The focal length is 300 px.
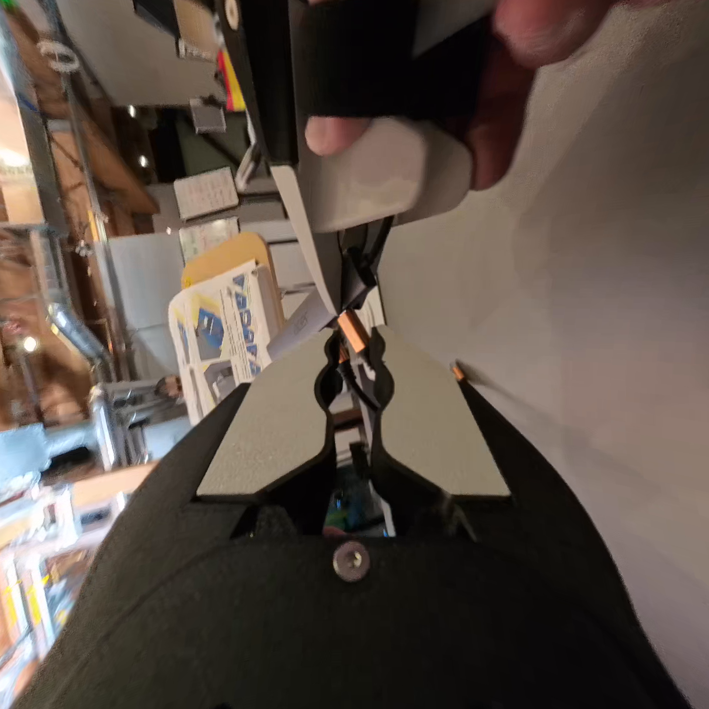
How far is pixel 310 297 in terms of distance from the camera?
0.168m

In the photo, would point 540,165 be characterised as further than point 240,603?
Yes

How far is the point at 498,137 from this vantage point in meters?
0.099

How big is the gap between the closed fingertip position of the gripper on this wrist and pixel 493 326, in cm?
14.1

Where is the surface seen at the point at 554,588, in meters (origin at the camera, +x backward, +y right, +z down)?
(-0.049, 0.033, 0.038)

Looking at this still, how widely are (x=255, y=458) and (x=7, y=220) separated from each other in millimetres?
4965

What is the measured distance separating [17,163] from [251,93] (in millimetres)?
4221

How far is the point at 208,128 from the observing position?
3.076 metres

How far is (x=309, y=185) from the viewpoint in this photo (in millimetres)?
108

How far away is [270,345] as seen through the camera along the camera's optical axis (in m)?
0.213

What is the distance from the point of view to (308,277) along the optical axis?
188.47 inches

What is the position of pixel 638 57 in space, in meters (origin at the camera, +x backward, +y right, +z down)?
(-0.120, 0.114, -0.120)

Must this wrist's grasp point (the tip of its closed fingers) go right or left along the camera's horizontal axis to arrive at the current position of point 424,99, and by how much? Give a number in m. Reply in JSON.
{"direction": "right", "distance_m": 0.020}

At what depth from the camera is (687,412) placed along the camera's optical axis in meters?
0.129

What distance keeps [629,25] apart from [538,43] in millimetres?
105

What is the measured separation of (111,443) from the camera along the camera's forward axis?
8.777 feet

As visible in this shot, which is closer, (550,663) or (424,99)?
(550,663)

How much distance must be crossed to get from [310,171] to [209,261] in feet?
1.601

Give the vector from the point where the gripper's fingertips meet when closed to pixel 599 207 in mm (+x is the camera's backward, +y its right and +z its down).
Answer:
(-2, 119, -61)

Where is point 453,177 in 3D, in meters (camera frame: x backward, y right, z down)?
(-0.109, 0.036, -0.065)

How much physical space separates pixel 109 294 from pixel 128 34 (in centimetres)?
424.6

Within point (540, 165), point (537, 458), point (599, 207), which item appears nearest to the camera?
point (537, 458)

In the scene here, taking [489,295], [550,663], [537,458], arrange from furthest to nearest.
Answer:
[489,295] > [537,458] > [550,663]

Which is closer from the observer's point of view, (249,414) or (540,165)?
(249,414)

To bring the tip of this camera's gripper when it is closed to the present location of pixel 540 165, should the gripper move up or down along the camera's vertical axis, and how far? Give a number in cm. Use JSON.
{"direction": "up", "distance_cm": 9.6}

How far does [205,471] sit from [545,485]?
7.5cm

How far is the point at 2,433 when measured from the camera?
1837mm
